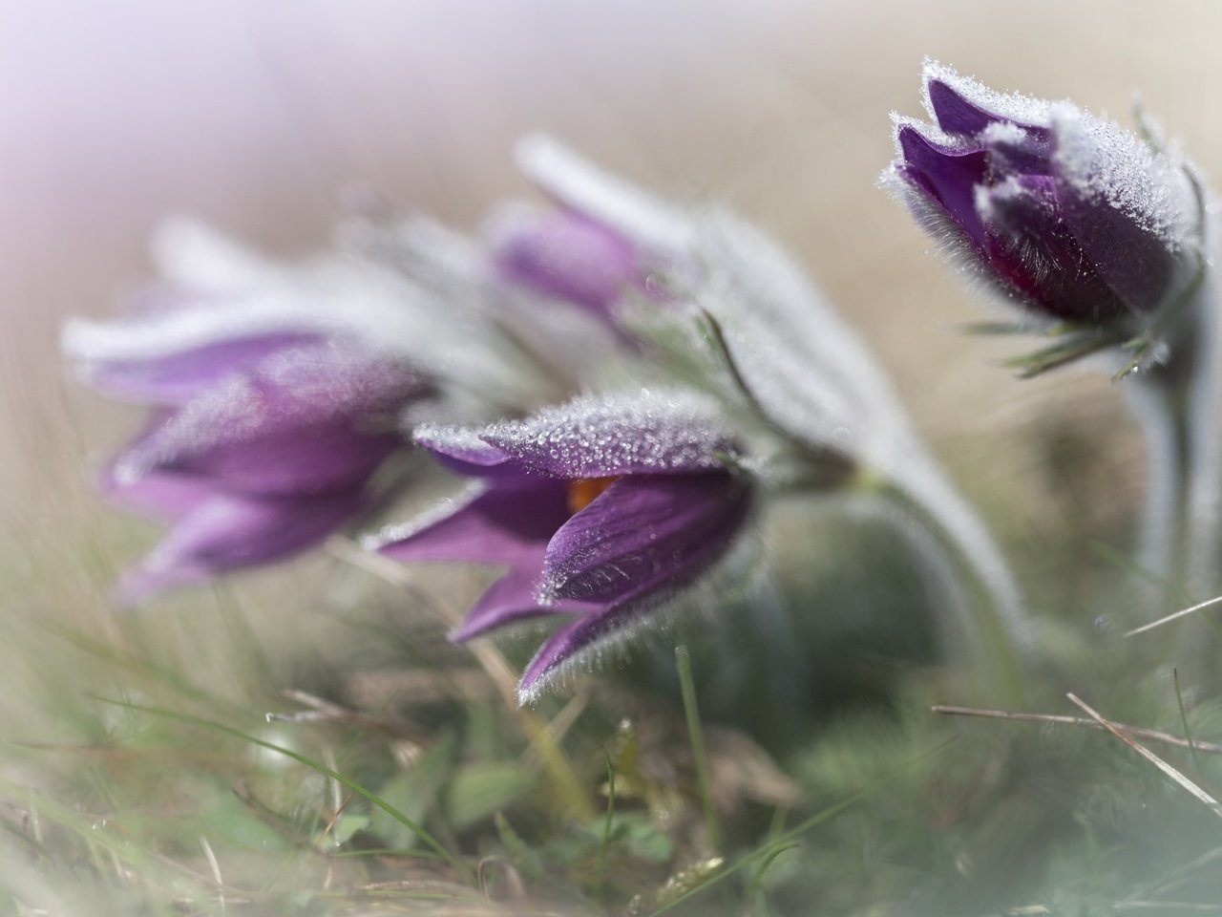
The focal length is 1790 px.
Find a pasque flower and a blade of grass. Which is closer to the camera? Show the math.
Pasque flower: at (241, 422), depth ≈ 21.1 cm
Blade of grass: at (312, 765), depth ≈ 18.4 cm
Compare the depths: 18.4 < 21.1
Answer: blade of grass
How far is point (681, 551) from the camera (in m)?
0.191
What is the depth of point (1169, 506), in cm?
21.5
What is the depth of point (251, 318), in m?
0.223
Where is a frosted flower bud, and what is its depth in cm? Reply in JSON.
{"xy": [1052, 205], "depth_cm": 17.2}
